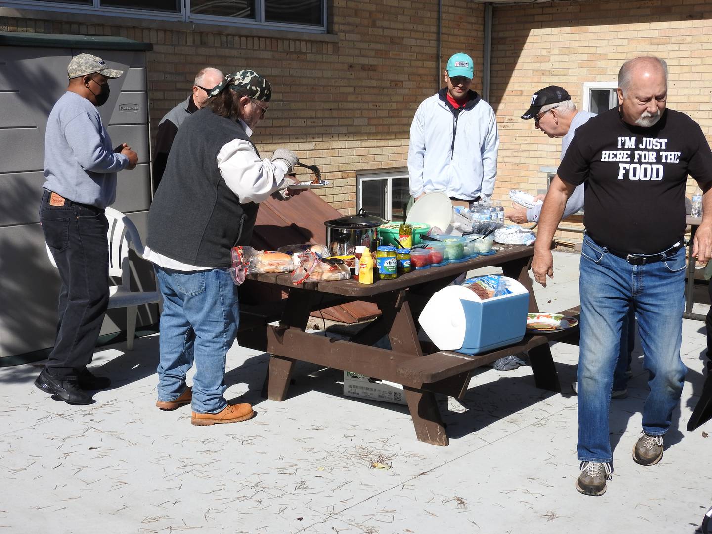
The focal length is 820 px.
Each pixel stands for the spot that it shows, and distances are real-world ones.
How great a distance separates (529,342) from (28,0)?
457 cm

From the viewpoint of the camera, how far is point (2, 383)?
17.9 feet

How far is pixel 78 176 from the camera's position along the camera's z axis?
5.08 meters

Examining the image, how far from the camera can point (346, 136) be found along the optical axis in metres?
9.05

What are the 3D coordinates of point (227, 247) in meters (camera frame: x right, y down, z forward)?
(-0.72, -0.11, 4.60)

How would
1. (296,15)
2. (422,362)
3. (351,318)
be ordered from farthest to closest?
(296,15), (351,318), (422,362)

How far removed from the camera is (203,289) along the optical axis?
4.57m

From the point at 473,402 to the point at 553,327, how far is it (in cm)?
70

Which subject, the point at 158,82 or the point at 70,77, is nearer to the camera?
the point at 70,77

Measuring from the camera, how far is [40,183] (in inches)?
229

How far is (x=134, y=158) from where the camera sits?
17.6 ft

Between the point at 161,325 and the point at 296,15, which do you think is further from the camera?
the point at 296,15

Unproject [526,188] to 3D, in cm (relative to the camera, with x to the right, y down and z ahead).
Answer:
(226, -104, 1086)

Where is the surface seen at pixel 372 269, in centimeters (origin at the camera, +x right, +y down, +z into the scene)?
(9, 1, 439)

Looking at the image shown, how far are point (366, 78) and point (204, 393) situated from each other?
212 inches

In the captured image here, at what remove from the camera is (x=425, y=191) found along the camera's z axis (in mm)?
6551

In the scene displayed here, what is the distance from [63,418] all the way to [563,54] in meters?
7.92

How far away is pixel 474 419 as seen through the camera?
4.95 meters

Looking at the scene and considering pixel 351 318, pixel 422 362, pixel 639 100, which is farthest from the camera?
pixel 351 318

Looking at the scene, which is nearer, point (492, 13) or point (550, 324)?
point (550, 324)

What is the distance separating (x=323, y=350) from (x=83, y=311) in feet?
5.12

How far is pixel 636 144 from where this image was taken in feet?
12.5

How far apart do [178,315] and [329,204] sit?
303 centimetres
